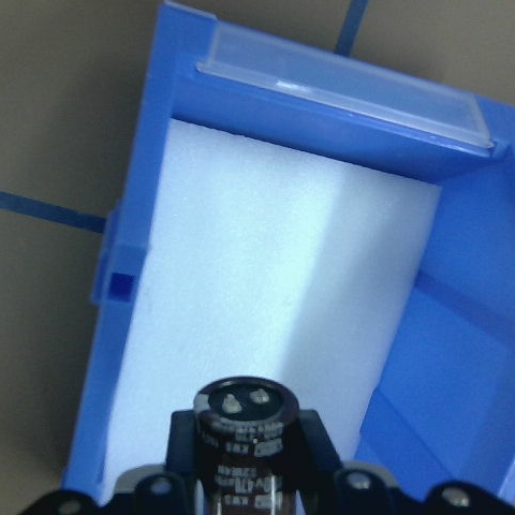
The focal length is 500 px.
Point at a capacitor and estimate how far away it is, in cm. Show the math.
Position in the image: (246, 415)
Edge pixels: (195, 445), (296, 445)
Size in pixels = 296 − 195 = 101 px
Actual size ≈ 2.8 cm
Depth = focal length × actual size / size in pixels = 500 × 2.8 / 101 = 13.9 cm
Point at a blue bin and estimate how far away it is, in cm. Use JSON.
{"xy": [458, 410], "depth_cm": 27.3}
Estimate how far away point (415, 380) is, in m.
0.309
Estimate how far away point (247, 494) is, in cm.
12.7
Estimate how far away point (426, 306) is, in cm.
30.9
